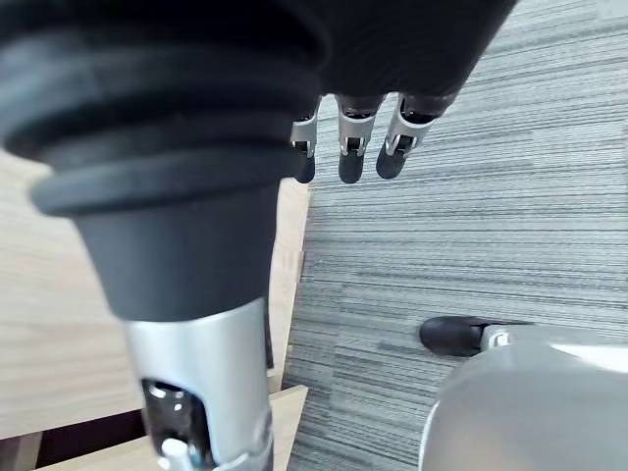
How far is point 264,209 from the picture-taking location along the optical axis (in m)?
0.06

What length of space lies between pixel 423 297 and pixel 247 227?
57.3 centimetres

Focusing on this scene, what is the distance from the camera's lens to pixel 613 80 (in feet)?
1.64

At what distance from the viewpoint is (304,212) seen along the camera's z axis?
0.72m

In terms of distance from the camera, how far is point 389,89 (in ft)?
0.25

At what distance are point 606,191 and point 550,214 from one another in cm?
8.6

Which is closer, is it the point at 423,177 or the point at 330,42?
the point at 330,42

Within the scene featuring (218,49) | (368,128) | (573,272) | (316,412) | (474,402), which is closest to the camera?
(218,49)

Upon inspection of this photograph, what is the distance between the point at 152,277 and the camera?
5.2 centimetres

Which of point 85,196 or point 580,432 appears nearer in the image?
point 85,196

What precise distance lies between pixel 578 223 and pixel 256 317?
627 millimetres

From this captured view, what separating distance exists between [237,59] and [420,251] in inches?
23.61

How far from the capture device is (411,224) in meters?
0.61

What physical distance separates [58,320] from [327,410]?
500mm

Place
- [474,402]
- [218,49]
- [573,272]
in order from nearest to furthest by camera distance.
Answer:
[218,49] < [474,402] < [573,272]

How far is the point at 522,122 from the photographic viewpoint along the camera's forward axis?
0.55 metres

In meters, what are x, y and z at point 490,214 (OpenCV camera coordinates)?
(0.345, -0.062, 0.549)

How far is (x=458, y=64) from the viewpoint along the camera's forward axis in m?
0.07

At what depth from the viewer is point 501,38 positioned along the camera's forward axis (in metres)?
0.61

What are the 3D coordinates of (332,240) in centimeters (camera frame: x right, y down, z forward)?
(6.2, -1.6, 68.7)

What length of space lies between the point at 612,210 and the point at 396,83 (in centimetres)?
61.1

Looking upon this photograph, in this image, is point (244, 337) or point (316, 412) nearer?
point (244, 337)

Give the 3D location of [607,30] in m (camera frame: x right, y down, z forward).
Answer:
(0.569, -0.408, 0.521)
